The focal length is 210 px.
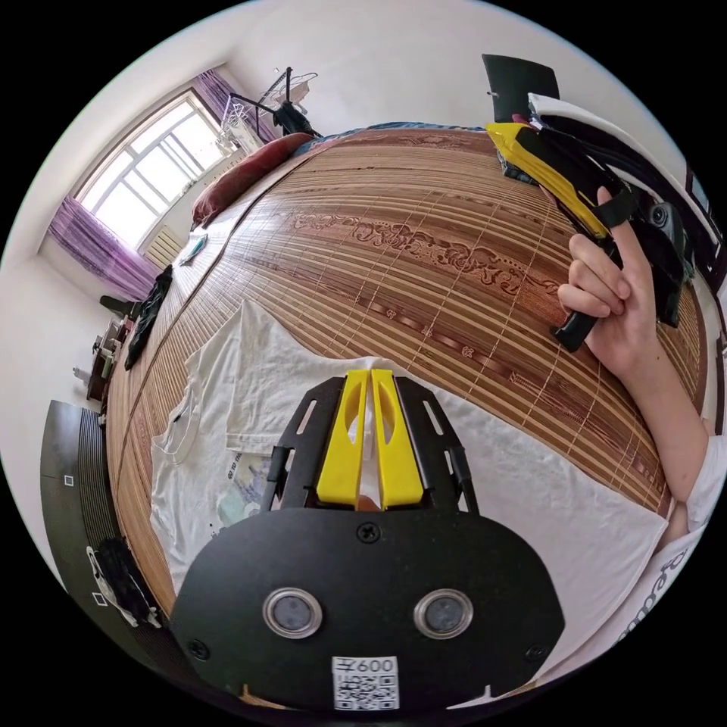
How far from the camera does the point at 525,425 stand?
6.70 inches

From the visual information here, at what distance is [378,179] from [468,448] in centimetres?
47.9

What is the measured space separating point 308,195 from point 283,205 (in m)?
0.076

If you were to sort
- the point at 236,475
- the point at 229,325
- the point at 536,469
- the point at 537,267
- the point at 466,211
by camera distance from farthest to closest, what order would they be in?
1. the point at 229,325
2. the point at 236,475
3. the point at 466,211
4. the point at 537,267
5. the point at 536,469

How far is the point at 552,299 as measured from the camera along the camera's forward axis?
0.176 m

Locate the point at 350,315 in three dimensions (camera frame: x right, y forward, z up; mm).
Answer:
(-21, 267, 72)

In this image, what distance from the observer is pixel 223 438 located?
28.6 centimetres

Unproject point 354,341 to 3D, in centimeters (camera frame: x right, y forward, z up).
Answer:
(-1.4, 25.8, 3.8)

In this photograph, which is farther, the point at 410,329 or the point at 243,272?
the point at 243,272

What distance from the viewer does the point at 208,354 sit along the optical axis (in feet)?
1.150

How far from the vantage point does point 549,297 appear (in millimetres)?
177

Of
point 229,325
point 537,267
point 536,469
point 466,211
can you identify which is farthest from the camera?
point 229,325

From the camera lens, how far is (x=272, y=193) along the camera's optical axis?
46.4 cm

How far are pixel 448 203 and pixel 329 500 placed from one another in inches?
13.92

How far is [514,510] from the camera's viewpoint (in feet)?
0.485

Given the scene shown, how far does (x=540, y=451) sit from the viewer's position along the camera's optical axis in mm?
157

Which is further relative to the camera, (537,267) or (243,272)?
(243,272)

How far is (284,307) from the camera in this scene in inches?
12.67

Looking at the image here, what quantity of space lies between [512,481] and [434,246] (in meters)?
0.275

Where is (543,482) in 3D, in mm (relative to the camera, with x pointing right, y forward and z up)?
(169, 146, -105)

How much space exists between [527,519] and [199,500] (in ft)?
1.551

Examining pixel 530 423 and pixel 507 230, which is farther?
pixel 507 230

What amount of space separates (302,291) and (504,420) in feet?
1.045
